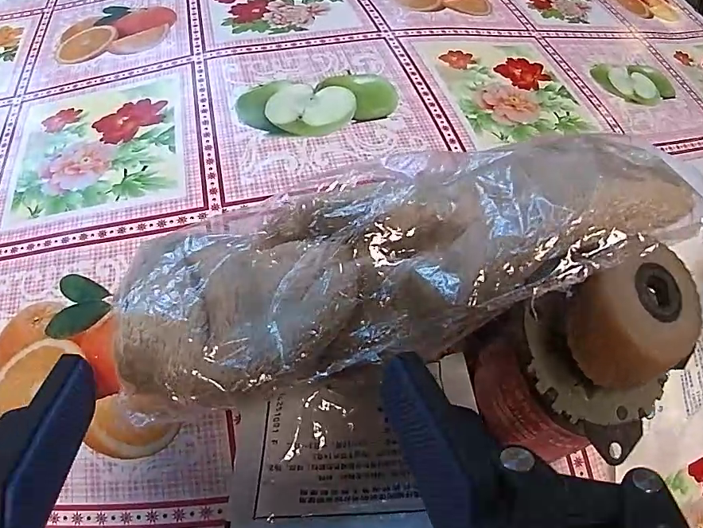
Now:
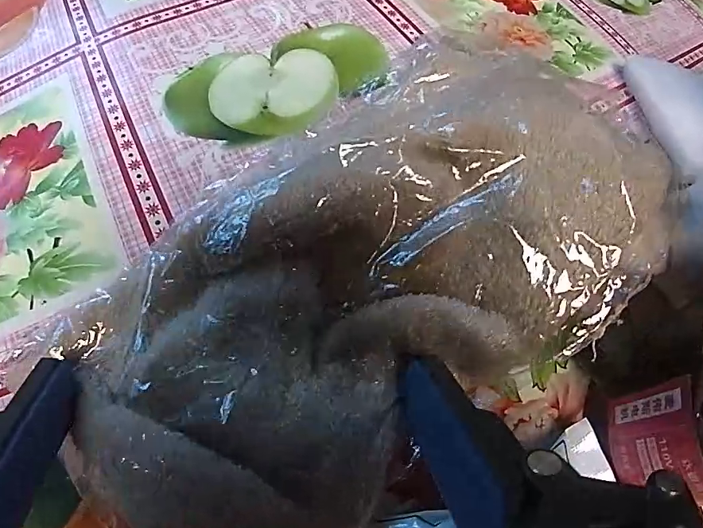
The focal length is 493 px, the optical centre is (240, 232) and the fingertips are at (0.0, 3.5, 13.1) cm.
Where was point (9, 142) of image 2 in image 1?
[129, 106]
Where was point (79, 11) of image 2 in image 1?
[198, 34]
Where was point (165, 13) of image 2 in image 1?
[255, 47]
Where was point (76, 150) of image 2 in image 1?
[173, 119]
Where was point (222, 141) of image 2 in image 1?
[265, 131]
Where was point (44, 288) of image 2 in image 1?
[128, 191]
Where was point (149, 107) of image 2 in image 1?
[226, 103]
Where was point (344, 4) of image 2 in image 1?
[380, 62]
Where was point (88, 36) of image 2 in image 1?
[199, 52]
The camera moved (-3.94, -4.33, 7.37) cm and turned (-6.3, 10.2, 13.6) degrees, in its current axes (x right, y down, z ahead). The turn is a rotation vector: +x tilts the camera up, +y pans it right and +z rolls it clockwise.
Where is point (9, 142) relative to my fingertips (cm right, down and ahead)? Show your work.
Same point in image 1: (129, 106)
Lens distortion: noticeable, but triangulation still works here
Without the rotation = (129, 106) rotated by (6.3, -10.2, -13.6) degrees = (-10, 80)
Disparity in y = 80 - 142 = -62 px
Pixels from centre = 80 - 232 = -152 px
Depth = (focal length * move down - pixels from centre * move ahead) / disparity = (493 * (-4.33) - (-152) * 7.37) / (-62) = (-2134.69 - (-1120.24)) / (-62) = -1014.45 / (-62) = 16.4 cm
Right of the camera ≈ -8.5 cm
Down from the camera ≈ -3.3 cm
From the fingertips = (right, down, depth) - fingertips = (-8.5, -3.3, 16.4) - (0.0, 3.5, 13.1) = (-8.5, -6.8, 3.3) cm
Between the fingers? no
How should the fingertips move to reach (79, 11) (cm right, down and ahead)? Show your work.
Same point in image 1: (198, 34)
Lens distortion: too large to triangulate
Depth by eye ≈ 20.7 cm
Right of the camera ≈ -7.6 cm
Down from the camera ≈ -10.4 cm
From the fingertips = (right, down, depth) - fingertips = (-7.6, -10.4, 20.7) - (0.0, 3.5, 13.1) = (-7.6, -13.9, 7.6) cm
Between the fingers? no
